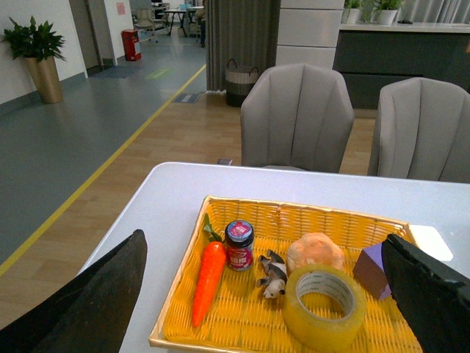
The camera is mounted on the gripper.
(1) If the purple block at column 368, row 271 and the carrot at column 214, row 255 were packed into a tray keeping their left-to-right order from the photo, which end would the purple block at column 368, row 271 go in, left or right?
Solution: right
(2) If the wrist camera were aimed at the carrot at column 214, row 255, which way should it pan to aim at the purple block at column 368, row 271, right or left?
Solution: right
